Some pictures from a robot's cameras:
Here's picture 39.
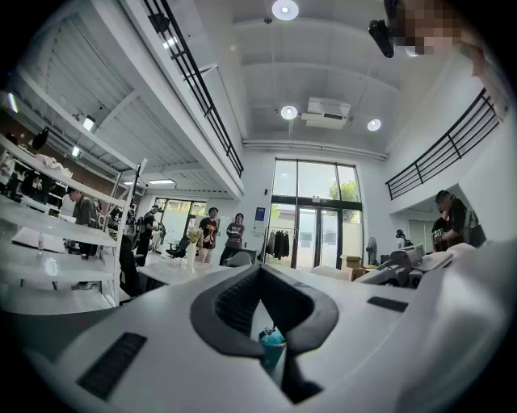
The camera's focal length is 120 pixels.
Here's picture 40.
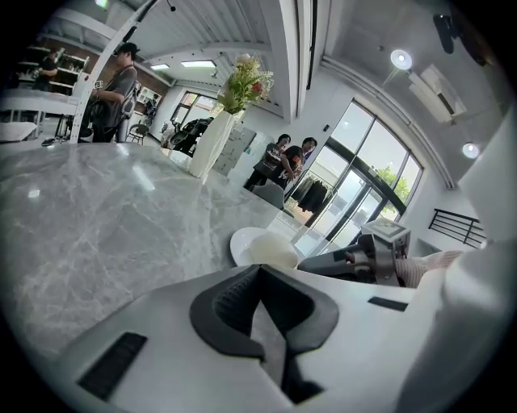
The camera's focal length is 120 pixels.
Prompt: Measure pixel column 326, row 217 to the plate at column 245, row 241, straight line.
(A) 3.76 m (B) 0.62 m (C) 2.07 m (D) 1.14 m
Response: A

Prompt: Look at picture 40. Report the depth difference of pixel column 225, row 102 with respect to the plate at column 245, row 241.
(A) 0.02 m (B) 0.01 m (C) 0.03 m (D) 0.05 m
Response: D

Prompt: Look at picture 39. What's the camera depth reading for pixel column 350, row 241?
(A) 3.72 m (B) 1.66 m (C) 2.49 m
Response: A

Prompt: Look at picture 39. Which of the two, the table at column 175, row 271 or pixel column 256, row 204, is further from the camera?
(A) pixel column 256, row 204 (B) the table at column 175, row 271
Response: A

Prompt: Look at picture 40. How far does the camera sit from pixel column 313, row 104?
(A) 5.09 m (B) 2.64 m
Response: B

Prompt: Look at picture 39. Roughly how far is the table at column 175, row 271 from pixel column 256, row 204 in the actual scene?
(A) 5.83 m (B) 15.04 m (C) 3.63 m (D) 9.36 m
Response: C

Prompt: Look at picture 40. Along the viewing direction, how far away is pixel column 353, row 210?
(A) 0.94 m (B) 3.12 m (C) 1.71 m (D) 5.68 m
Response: B

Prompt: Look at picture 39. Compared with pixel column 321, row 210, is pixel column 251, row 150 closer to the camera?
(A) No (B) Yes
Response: A

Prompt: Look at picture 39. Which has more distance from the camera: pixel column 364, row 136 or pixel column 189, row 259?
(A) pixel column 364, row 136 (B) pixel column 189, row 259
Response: A

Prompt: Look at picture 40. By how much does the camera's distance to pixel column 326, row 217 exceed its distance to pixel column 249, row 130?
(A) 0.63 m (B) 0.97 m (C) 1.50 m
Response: A

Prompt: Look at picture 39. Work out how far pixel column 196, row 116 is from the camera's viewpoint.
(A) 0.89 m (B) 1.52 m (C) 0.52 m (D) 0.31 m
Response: B

